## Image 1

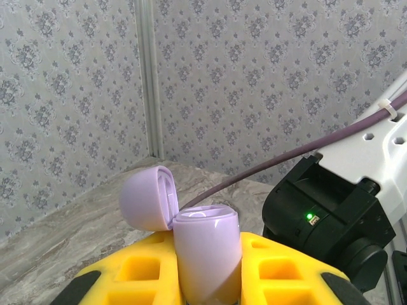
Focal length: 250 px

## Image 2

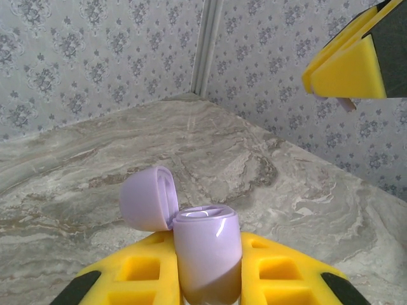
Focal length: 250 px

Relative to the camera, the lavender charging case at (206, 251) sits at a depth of 7 centimetres.
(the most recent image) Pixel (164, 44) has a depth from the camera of 70 centimetres.
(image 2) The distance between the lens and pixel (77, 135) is 54 centimetres.
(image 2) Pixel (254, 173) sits 54 centimetres from the camera.
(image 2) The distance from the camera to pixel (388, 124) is 59 centimetres.
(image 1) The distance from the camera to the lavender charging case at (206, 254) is 7 centimetres.
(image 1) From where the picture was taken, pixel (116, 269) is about 6 centimetres away.
